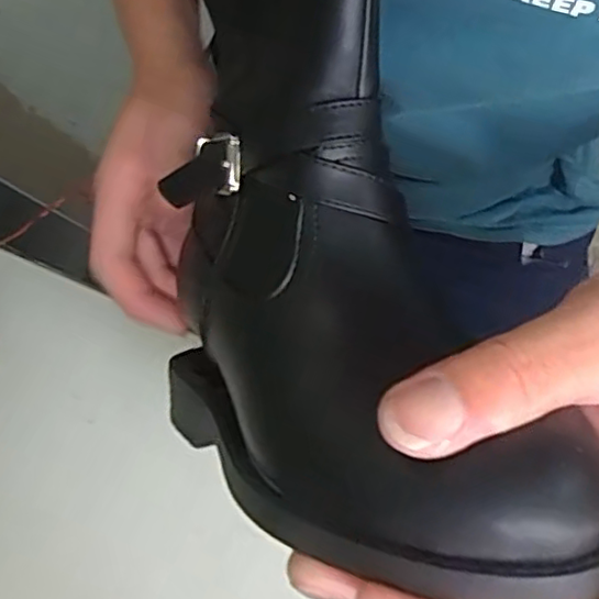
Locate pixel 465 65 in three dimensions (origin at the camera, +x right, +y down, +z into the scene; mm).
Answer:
(79, -112, 300)

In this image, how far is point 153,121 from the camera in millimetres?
331

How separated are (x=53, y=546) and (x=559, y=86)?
1.143 ft

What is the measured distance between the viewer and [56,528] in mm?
393

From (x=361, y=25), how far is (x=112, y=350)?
256mm

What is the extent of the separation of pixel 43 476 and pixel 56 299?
0.092 meters

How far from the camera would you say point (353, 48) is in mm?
213

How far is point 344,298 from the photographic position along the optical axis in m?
0.229

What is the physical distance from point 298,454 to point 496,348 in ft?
0.254

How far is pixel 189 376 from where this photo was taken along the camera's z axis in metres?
0.319

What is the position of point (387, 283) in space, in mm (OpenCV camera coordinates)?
(30, -8, 231)

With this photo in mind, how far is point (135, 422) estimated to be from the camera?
15.67 inches

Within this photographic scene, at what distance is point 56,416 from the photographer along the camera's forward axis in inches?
15.38

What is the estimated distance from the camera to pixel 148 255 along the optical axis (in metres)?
0.360

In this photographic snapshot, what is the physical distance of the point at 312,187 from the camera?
226 millimetres

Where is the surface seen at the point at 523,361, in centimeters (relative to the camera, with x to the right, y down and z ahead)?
(5.6, 1.3, 17.4)

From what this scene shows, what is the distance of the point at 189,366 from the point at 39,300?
0.120m
